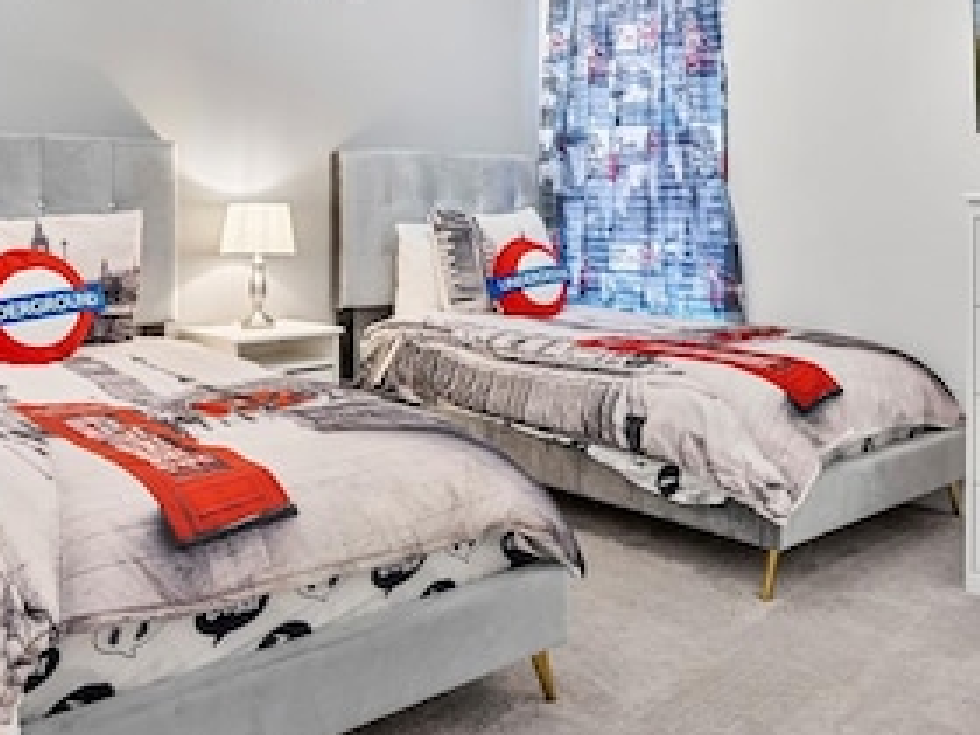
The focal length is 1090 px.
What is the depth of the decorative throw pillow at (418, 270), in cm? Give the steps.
Edge pixels: (418, 222), (418, 319)
True size ≈ 39.4 cm
Size in the image = 319 - 222 = 97 px
Distance = focal length × true size / size in the image = 1090 × 39.4 / 97 = 442.7 cm
